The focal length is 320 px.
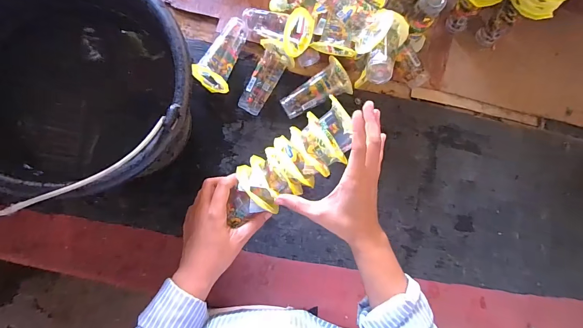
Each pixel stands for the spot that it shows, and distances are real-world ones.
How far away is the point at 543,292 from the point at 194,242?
62.6cm

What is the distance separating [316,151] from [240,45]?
29.7 centimetres

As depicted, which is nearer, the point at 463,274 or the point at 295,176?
the point at 295,176

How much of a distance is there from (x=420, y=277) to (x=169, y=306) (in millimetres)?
437

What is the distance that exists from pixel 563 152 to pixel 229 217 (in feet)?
2.21

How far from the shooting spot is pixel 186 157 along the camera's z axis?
57.0cm

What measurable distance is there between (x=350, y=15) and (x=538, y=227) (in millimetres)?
535

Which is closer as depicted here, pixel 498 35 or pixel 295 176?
pixel 295 176

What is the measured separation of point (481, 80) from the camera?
63.6cm

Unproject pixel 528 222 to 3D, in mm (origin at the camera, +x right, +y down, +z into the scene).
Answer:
(455, 112, 611)

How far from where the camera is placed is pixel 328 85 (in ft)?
1.83

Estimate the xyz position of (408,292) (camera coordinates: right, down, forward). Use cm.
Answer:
(12.9, 14.2, 35.1)

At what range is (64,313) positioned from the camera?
114.3 cm

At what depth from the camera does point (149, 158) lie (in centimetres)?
34.6

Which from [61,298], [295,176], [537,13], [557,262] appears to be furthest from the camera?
[61,298]

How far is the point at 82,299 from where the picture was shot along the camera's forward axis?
1.16 metres

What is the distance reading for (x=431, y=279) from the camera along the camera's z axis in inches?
22.74

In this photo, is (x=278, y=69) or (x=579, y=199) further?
(x=579, y=199)

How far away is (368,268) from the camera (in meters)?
0.36

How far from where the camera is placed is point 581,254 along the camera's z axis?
613mm

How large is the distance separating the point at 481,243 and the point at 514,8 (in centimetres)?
40.6

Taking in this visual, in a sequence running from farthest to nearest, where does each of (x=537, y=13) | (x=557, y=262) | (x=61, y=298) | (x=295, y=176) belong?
(x=61, y=298)
(x=557, y=262)
(x=537, y=13)
(x=295, y=176)

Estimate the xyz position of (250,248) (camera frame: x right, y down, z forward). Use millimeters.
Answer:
(-70, 145, 547)
